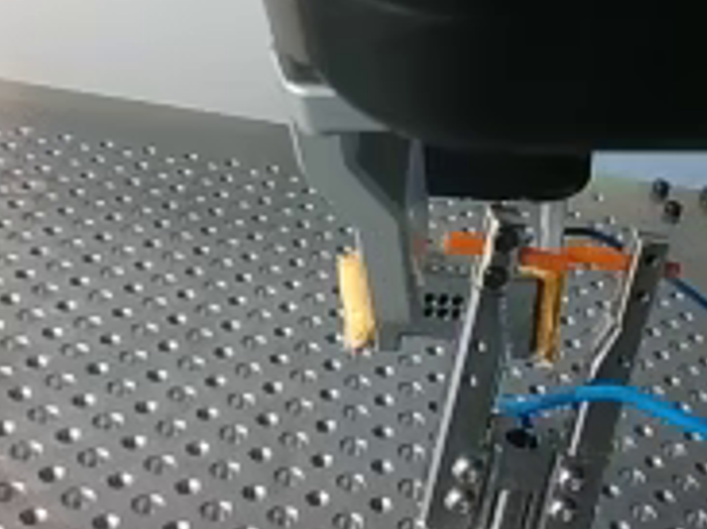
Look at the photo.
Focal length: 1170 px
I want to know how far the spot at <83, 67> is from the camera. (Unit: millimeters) 1132 millimeters
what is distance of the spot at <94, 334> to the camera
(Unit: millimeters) 453 millimeters
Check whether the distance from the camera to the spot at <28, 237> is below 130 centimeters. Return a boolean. true
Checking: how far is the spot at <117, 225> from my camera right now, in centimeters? 53.2 centimeters
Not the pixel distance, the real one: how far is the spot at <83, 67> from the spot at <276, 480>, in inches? 32.1 inches
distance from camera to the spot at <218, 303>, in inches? 19.1 inches
